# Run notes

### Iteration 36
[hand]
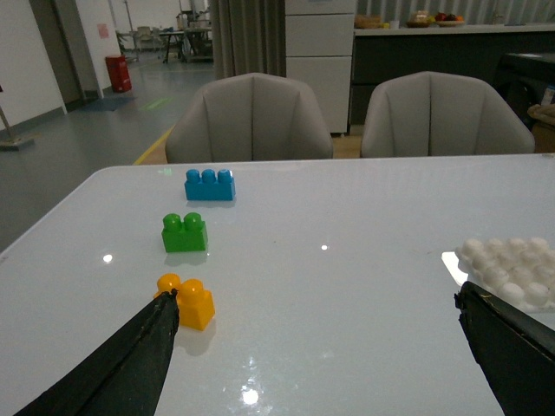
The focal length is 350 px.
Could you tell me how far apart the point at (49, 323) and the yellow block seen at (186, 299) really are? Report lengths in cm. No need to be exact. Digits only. 19
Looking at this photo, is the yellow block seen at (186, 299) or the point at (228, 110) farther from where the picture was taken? point at (228, 110)

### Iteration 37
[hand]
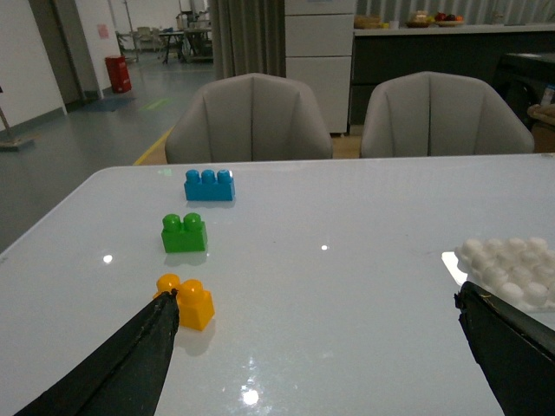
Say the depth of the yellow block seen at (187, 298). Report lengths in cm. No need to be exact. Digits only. 40
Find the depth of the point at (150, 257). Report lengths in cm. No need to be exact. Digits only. 54
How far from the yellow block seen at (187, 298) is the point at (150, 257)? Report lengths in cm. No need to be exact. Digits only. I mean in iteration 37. 18
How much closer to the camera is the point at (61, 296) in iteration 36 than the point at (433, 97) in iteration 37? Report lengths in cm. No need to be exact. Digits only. 51

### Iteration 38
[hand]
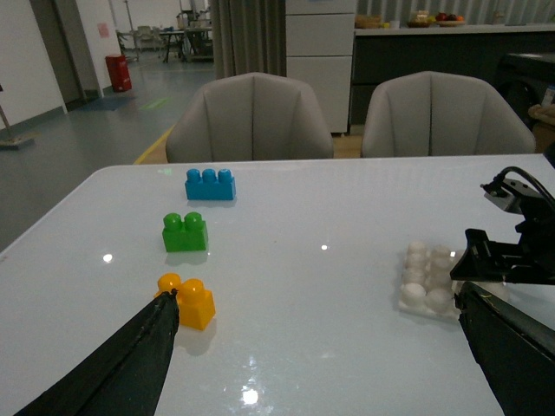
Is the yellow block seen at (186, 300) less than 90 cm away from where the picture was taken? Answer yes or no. yes
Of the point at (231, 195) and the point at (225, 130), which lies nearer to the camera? point at (231, 195)

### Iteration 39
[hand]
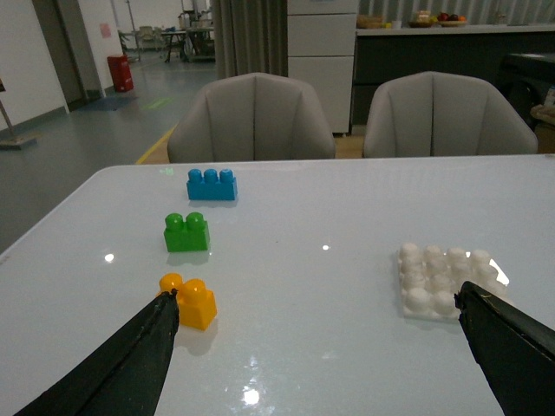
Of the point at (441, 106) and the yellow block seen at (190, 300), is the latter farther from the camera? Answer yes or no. no
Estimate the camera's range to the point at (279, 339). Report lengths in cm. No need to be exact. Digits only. 40
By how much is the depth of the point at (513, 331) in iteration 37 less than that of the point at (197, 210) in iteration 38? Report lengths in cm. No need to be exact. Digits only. 60
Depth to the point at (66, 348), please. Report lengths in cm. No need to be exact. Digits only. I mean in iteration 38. 40
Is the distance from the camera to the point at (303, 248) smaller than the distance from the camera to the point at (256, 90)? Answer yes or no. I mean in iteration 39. yes
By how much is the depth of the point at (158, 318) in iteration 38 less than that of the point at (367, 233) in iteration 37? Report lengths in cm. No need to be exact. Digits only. 50
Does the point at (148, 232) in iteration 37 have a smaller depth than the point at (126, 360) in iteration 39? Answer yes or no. no
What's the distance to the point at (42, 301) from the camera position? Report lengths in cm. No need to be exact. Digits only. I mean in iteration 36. 47
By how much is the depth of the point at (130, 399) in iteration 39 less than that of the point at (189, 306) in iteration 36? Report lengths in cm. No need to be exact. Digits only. 33
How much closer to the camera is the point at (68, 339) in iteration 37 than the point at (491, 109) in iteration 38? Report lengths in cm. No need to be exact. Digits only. 55
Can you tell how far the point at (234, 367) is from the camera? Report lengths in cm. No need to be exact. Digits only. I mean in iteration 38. 37
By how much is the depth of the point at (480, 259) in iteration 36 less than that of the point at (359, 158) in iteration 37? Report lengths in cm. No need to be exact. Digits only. 51
